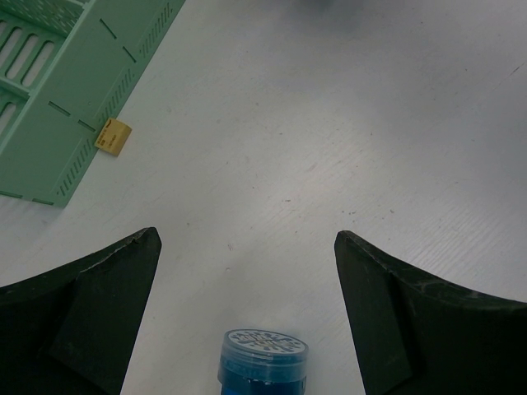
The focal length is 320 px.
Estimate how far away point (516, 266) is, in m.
0.257
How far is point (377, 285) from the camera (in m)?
0.098
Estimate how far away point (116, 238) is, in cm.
30.6
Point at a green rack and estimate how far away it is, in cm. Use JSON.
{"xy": [62, 85], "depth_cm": 25.7}
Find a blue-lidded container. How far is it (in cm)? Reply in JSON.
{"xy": [262, 362], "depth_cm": 21.1}
